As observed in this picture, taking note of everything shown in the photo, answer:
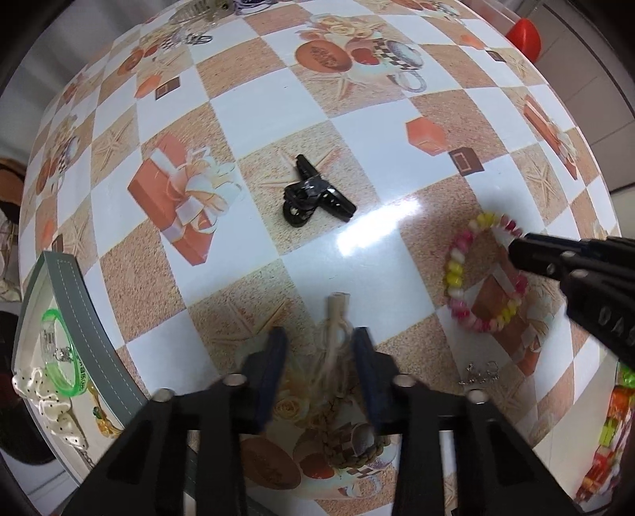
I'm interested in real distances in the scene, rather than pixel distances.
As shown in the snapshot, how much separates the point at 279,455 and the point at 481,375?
13.9 cm

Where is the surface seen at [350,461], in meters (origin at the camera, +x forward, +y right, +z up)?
(0.120, 0.019, -0.120)

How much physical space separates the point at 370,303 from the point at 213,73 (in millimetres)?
209

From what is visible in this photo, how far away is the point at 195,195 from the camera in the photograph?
0.129m

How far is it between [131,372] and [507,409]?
27.4 cm

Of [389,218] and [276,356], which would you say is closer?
[276,356]

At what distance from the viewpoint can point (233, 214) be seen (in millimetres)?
129

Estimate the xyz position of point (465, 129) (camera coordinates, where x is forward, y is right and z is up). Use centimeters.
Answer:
(13.4, 10.6, 10.4)

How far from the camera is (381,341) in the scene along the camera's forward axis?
0.412ft

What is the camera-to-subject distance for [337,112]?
133 millimetres

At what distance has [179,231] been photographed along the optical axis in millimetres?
128

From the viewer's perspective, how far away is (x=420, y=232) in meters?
0.129

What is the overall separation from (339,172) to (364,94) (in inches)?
2.69

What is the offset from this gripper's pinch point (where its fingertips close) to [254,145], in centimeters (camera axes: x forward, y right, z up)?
(0.1, -3.9, 11.1)

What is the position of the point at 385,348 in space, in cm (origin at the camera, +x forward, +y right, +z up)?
(12.5, 3.6, -4.2)

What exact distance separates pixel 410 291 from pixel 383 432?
0.269 ft

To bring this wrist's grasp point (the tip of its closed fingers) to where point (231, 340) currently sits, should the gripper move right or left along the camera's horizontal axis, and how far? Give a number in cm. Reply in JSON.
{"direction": "left", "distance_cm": 4.8}

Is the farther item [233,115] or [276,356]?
[233,115]

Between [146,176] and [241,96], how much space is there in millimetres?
87

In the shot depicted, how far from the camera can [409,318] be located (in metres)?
0.126

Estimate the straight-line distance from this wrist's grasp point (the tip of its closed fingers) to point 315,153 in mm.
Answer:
103

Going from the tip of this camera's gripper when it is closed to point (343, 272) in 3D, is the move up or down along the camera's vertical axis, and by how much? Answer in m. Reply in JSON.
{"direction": "up", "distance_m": 0.034}

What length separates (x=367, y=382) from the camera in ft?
0.254

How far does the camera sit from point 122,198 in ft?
0.422
